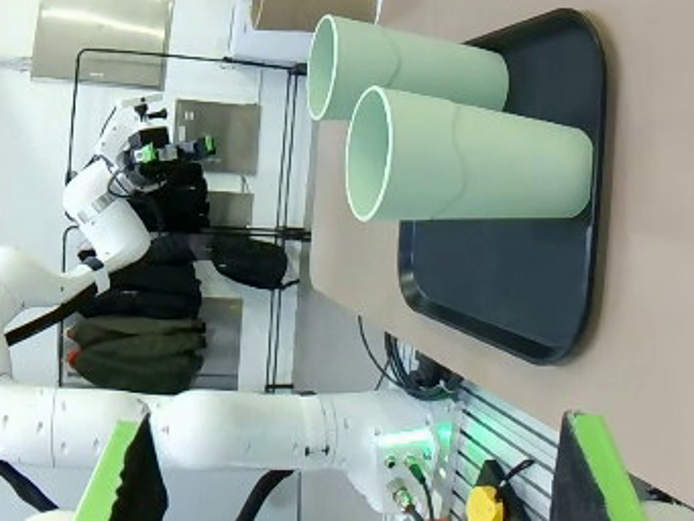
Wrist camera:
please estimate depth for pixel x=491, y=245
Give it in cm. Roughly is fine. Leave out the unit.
63

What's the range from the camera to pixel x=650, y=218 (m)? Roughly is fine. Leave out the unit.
0.44

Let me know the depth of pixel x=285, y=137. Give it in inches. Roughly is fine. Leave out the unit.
172

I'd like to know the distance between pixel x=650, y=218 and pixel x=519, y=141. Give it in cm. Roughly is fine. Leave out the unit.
10

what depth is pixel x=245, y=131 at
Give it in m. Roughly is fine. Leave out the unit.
4.29

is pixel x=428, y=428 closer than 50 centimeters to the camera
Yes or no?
no

